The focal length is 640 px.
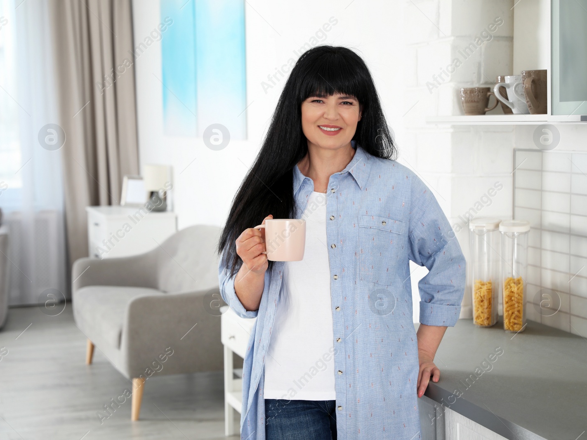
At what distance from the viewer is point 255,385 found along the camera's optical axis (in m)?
1.33

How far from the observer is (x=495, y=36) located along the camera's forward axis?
188cm

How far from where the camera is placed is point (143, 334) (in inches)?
116

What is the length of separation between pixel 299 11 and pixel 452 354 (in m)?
1.82

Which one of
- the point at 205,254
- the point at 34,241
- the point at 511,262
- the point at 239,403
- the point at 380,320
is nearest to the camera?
the point at 380,320

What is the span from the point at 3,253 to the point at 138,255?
1.08m

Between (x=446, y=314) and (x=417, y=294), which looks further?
(x=417, y=294)

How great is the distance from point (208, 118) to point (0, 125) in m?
2.29

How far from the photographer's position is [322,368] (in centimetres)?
129

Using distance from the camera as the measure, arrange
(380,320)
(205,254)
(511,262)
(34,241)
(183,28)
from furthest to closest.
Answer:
(34,241)
(183,28)
(205,254)
(511,262)
(380,320)

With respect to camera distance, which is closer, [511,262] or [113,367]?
[511,262]

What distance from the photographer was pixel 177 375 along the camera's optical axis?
144 inches

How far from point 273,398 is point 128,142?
15.0 ft

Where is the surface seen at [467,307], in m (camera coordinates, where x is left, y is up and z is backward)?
(-0.53, -0.26, -1.92)

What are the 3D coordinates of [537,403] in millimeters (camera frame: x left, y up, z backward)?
(-491, -369, -1274)

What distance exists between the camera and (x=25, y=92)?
17.2ft

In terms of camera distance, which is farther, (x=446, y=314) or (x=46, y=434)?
(x=46, y=434)

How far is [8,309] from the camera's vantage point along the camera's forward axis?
5.24 m

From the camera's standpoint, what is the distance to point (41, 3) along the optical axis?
5246mm

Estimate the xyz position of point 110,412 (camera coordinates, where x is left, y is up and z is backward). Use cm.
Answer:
(89, -94, -312)

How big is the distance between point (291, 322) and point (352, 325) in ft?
0.43

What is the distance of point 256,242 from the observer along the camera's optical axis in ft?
4.06

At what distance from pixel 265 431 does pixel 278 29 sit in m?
2.23
